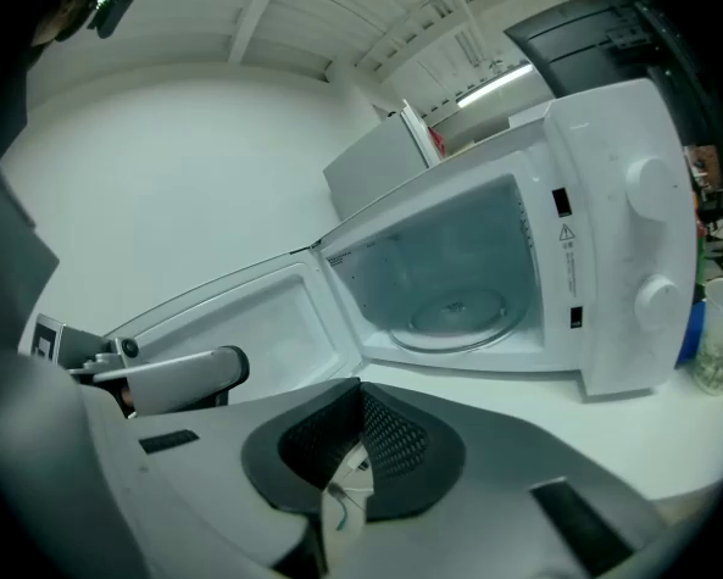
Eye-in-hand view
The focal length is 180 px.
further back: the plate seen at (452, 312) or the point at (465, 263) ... The point at (465, 263)
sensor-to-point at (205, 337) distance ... 19.6 cm
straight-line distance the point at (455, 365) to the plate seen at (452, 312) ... 12.3 cm
